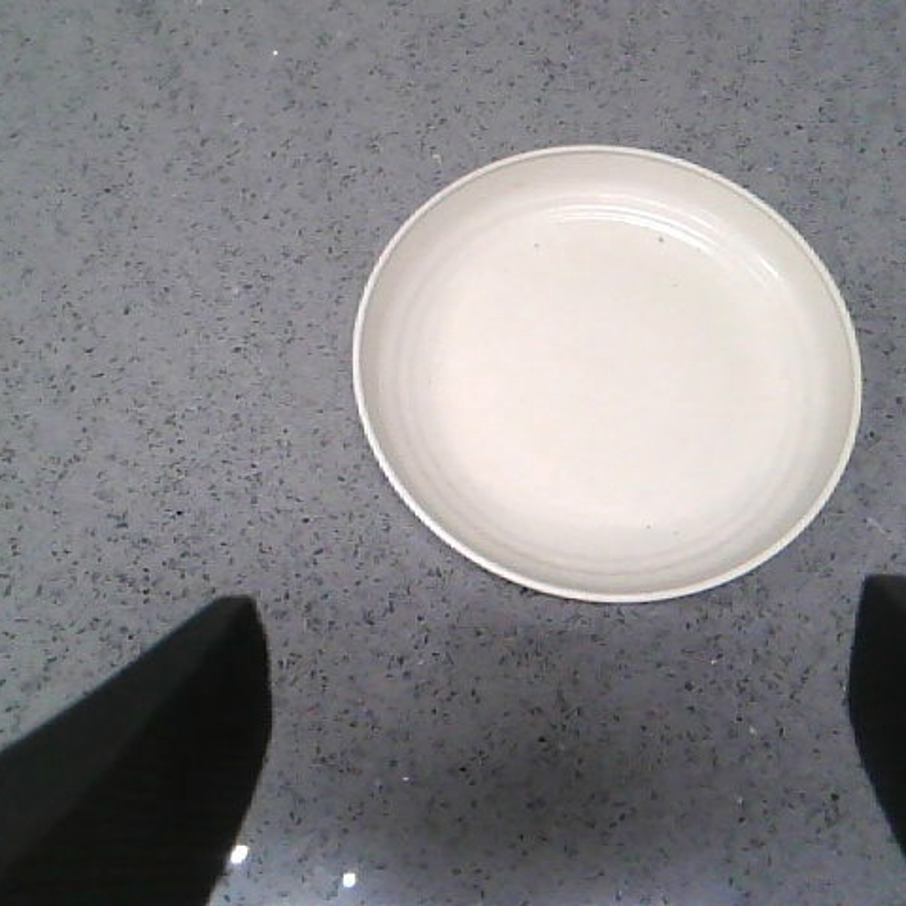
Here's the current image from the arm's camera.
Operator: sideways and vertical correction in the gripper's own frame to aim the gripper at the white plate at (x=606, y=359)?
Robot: 2.4 centimeters to the right, 4.8 centimeters down
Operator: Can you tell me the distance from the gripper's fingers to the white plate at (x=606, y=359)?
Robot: 26.6 centimeters
